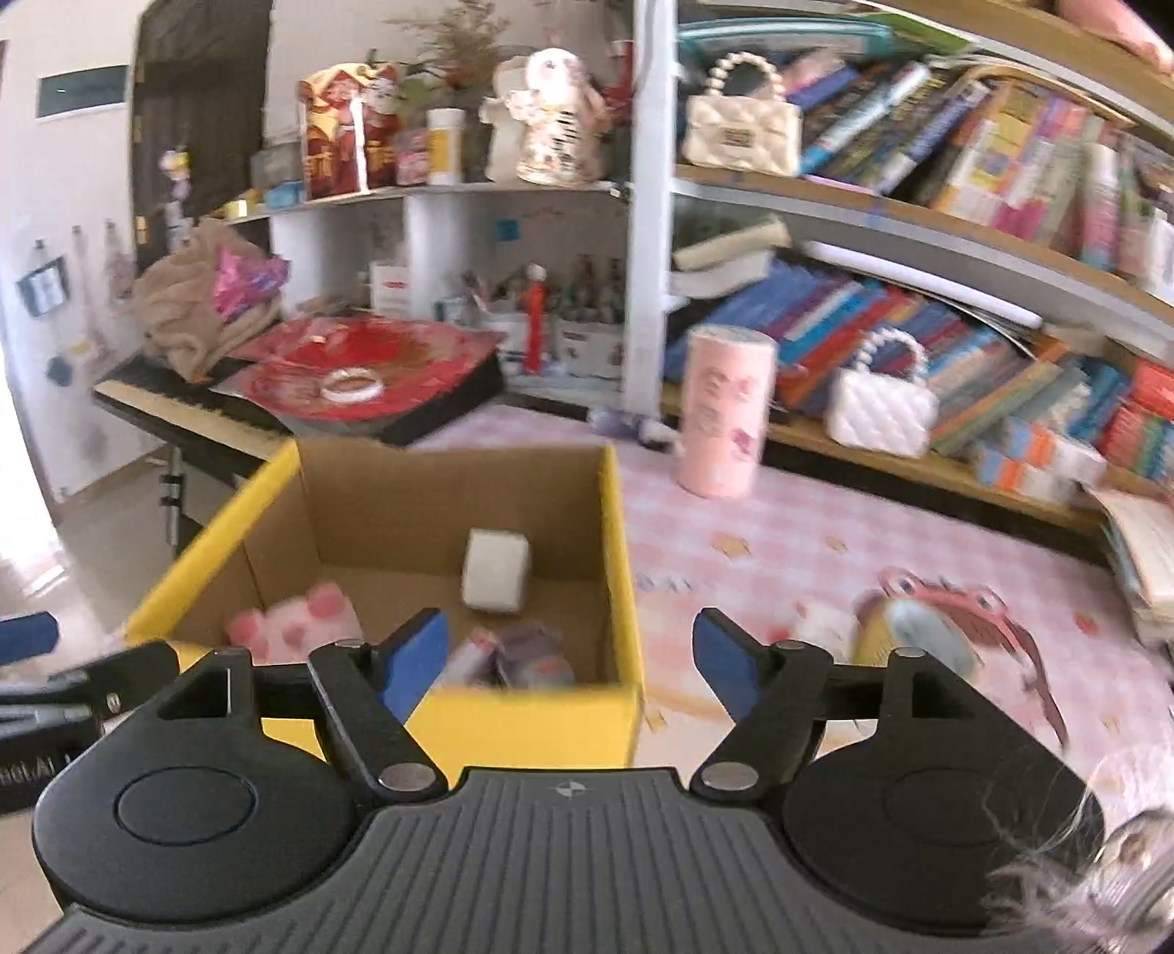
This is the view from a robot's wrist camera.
[INFO] the white foam block width, estimated: 4.6 centimeters
[INFO] the table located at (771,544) → the white foam block located at (496,569) length: 26.2 centimeters
[INFO] nearest pick (the yellow cardboard box, the pink cup): the yellow cardboard box
[INFO] nearer the camera, the pink plush toy or the white foam block: the pink plush toy
